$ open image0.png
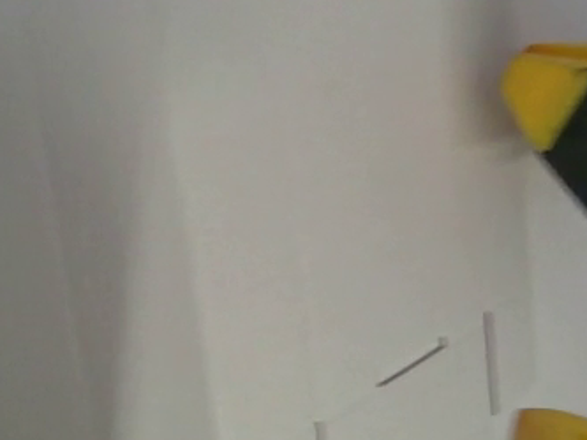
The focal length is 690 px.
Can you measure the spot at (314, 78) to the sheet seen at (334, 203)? Approximately 4.1 cm.
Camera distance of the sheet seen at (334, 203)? It's about 22.7 cm away.
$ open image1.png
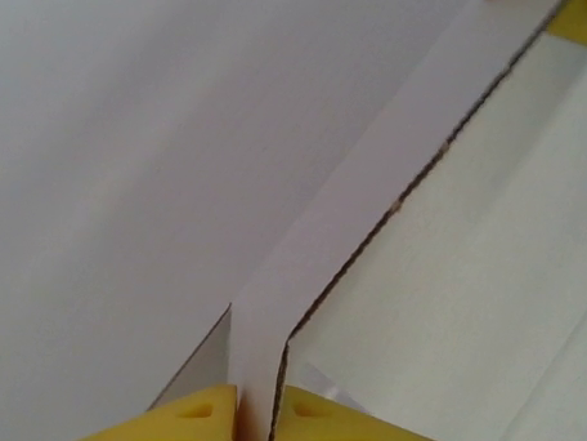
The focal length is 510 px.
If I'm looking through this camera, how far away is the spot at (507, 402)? It's 20.8 cm away.
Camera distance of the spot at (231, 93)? Estimated at 25.1 cm.
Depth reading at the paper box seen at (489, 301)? Somewhere near 21.4 cm.
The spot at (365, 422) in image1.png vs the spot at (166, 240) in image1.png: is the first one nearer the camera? Yes
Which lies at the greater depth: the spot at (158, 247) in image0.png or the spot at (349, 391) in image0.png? That's the spot at (349, 391) in image0.png.
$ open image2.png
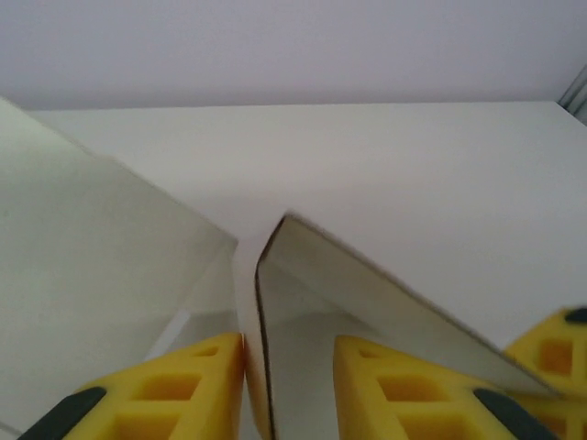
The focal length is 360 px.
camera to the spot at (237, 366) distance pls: Roughly 8.0 cm.
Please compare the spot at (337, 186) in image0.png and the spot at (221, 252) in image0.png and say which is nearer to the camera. Should be the spot at (221, 252) in image0.png.
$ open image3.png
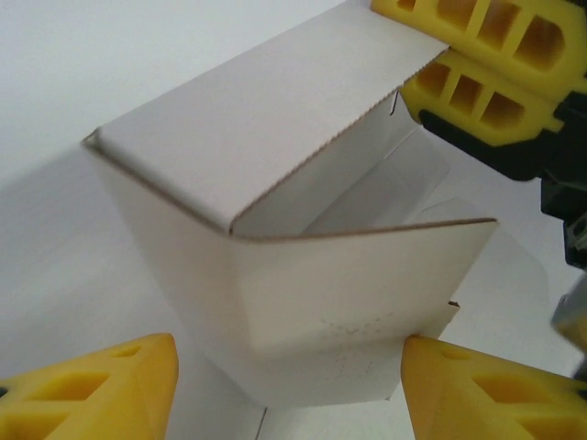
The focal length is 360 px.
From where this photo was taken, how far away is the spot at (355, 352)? Depth: 9.6 cm.
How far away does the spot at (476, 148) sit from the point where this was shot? Estimated at 11.7 cm.
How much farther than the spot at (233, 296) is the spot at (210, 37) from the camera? That's about 17.8 cm.
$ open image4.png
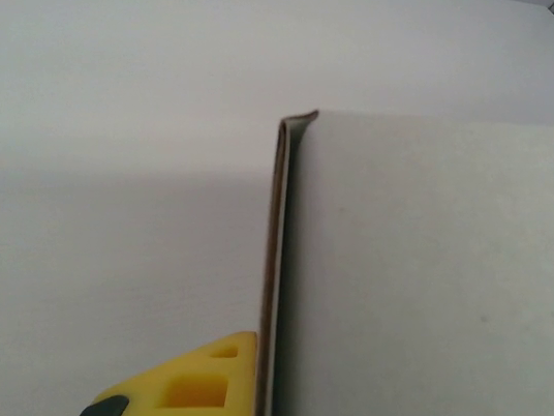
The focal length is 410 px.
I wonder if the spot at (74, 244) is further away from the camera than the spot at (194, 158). No
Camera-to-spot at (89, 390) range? It's 18.9 cm away.
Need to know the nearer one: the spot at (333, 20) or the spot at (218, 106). Should be the spot at (218, 106).
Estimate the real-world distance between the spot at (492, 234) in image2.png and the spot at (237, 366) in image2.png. ~40.1 cm
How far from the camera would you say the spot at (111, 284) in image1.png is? Depth: 23.4 cm.
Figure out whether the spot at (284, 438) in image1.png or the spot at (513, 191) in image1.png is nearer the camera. The spot at (284, 438) in image1.png, it seems.
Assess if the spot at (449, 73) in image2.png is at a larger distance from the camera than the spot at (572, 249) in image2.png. Yes
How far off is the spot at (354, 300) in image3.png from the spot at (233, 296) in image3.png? ~2.5 cm
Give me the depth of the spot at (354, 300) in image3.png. About 7.5 cm from the camera.
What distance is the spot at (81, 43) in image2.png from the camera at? Roughly 44.6 cm.
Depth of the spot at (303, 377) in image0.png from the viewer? 22.2 cm from the camera.
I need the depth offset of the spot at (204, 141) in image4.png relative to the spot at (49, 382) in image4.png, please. 11.0 cm, approximately.
